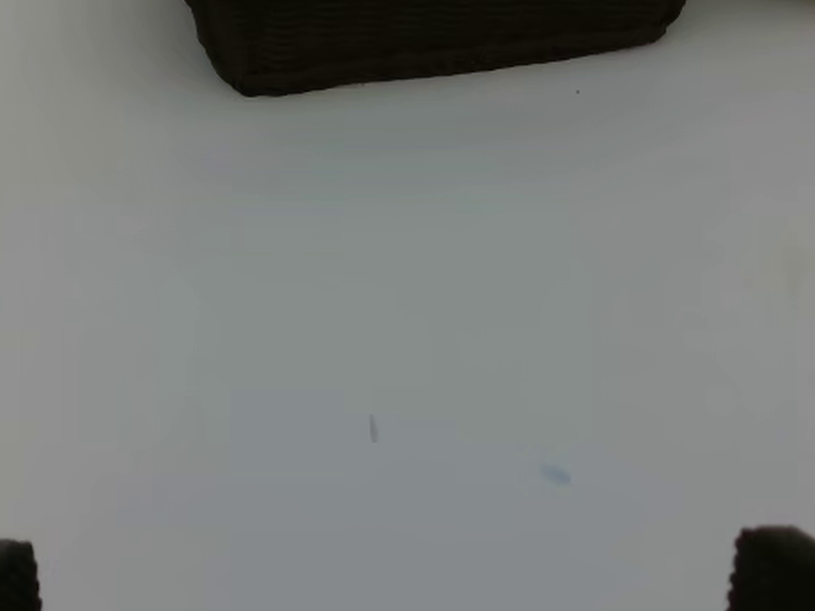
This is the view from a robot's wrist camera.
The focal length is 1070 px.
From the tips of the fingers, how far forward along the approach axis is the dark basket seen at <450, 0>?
Around 39.8 cm.
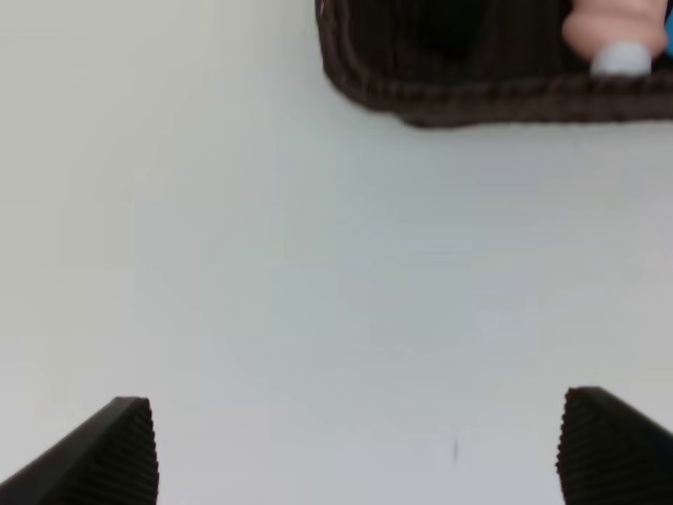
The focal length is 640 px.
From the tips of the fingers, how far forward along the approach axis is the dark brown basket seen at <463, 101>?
Around 18.6 cm.
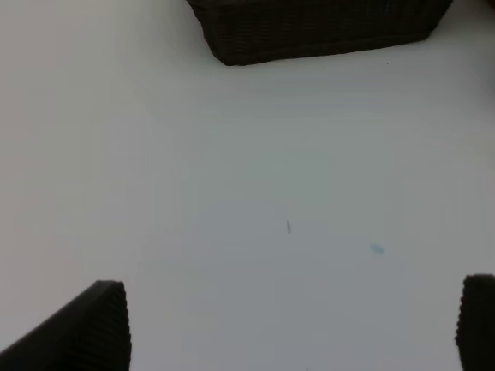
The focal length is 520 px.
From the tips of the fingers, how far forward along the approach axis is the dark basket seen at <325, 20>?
Around 39.9 cm.
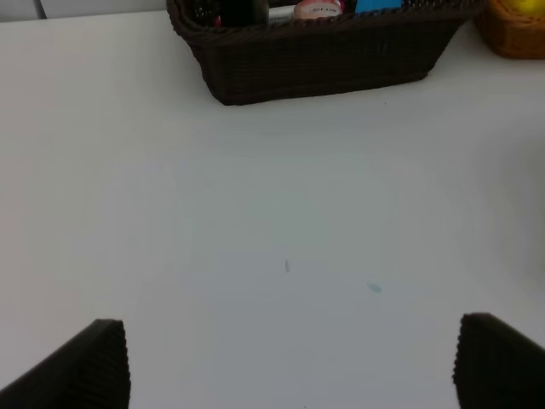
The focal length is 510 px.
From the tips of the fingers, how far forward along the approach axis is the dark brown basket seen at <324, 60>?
Around 39.8 cm.
